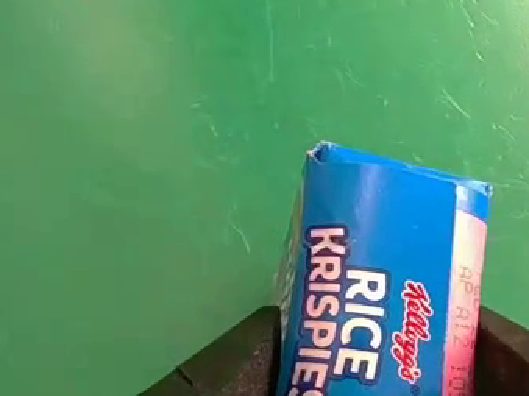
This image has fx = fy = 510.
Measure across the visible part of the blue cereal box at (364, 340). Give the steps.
Real size ≈ 3.5 cm
Edges: (282, 335), (474, 348)
Size in the image = √((474 − 282)² + (348 − 335)²) = 192 px
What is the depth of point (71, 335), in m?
0.20
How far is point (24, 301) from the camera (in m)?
0.20
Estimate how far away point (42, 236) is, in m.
0.21
